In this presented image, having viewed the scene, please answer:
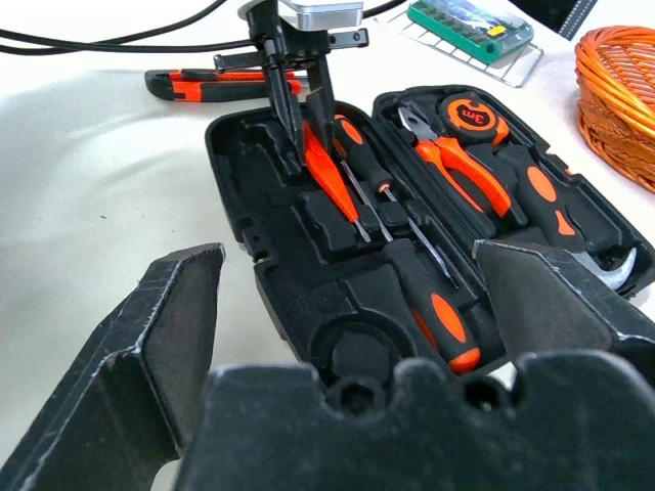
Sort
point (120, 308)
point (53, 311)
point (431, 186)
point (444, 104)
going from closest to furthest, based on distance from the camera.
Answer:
point (120, 308), point (53, 311), point (431, 186), point (444, 104)

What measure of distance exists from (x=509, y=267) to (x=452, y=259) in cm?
19.7

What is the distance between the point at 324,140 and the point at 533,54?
0.427 metres

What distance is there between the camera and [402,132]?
342 mm

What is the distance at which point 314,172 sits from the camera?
11.88 inches

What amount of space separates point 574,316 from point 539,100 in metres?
0.507

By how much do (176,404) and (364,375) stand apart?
17.2 centimetres

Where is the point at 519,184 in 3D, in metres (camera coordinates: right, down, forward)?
(0.160, -0.048, 0.326)

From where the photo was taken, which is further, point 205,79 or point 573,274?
point 205,79

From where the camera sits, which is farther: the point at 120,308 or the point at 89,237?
the point at 89,237

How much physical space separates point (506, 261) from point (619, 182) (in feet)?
1.367

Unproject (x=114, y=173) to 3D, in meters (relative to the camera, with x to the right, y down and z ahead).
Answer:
(-0.156, -0.053, 0.302)

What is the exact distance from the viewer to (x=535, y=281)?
2.94 inches

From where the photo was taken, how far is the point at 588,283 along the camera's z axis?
0.066 m

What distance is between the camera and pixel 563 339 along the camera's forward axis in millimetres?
67

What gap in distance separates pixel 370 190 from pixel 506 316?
0.737ft

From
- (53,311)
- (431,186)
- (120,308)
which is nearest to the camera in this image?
(120,308)

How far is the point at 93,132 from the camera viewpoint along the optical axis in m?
0.325

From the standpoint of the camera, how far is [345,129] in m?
0.330

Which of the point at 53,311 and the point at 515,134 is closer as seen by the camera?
the point at 53,311

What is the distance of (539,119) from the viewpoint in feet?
1.501

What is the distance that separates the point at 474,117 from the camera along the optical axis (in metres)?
0.364

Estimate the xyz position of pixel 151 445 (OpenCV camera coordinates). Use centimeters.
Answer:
(-2.6, 3.1, 6.2)
